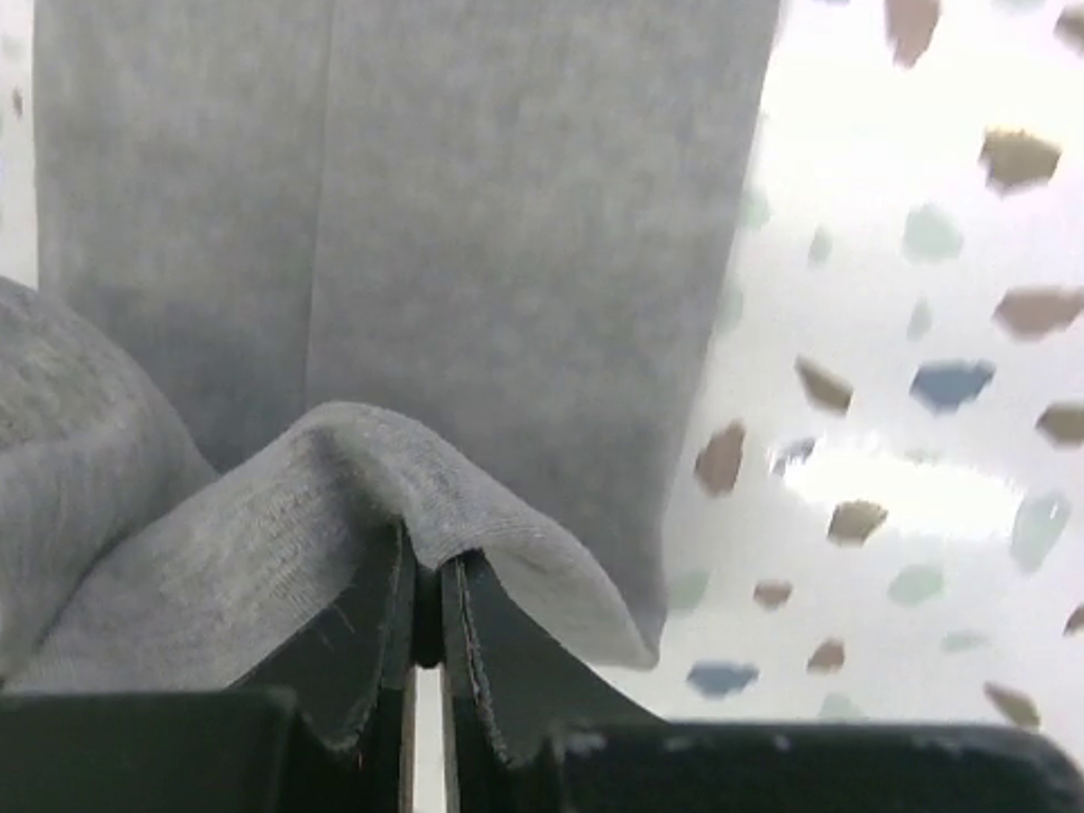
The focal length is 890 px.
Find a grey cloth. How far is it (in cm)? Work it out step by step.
Location: (398, 149)
Opposite edges: (41, 270), (723, 270)
Apparent span = 723 - 41 = 682 px
Actual span ~ 20.1 cm
Depth = focal length * actual span / apparent span = 890 * 20.1 / 682 = 26.2 cm
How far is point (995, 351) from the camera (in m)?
0.22
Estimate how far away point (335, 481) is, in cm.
14.7
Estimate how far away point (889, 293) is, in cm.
22.2
